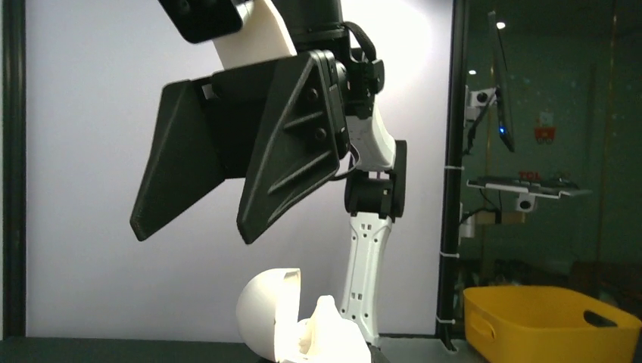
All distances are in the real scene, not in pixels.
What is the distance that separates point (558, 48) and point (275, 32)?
3038 millimetres

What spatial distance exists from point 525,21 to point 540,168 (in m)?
1.113

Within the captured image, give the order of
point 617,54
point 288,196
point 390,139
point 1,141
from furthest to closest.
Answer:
1. point 617,54
2. point 1,141
3. point 390,139
4. point 288,196

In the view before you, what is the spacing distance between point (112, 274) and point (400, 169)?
0.703m

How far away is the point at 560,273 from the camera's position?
259.5 cm

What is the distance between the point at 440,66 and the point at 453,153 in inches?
8.22

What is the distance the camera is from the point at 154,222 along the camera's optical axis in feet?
0.537

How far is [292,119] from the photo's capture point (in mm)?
161

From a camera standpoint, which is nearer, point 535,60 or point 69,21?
point 69,21

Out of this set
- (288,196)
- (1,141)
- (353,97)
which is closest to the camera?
(288,196)

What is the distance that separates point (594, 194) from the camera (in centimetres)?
252.5

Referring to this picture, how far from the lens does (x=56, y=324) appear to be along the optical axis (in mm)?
767

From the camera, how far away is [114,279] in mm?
766

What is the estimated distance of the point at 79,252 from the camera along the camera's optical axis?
2.511 ft

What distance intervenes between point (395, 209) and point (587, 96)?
9.192 ft

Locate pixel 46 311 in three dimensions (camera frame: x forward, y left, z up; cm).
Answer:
(76.7, 65.3, -29.9)

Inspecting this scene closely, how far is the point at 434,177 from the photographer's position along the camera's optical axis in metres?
0.783

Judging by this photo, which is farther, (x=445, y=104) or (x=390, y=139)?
(x=445, y=104)

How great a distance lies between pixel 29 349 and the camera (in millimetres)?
693

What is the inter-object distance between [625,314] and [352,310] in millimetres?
638

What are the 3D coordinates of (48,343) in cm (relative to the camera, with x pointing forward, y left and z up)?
(71.3, 60.3, -34.9)

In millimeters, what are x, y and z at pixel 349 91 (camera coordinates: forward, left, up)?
(301, -23, 85)

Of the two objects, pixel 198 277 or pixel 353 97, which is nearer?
pixel 353 97
